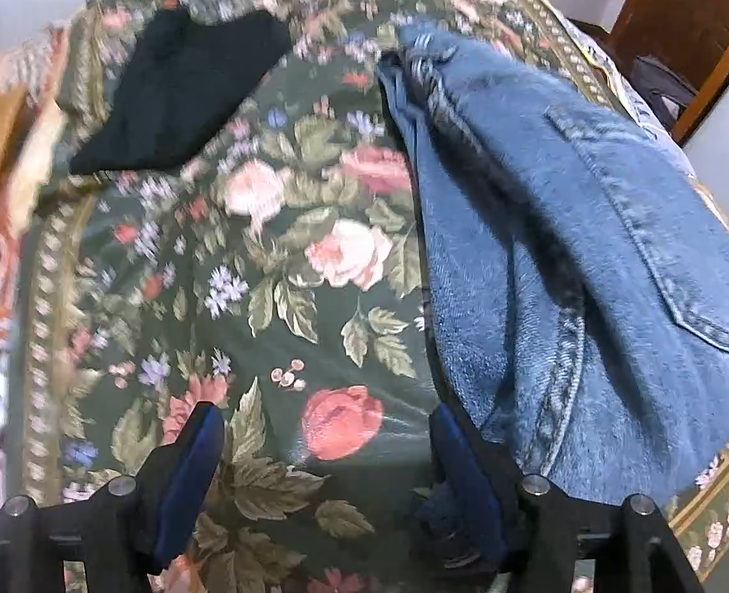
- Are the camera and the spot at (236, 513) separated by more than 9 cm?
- yes
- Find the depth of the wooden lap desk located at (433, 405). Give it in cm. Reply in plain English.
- This image doesn't seem to have a wooden lap desk in it.
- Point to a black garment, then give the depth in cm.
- (194, 90), 34.8 cm
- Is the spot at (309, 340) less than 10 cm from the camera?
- no
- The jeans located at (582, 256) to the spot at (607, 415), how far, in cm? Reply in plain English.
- The distance is about 5.3 cm.
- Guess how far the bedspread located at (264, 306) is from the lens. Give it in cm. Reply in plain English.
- Close to 15.4 cm.
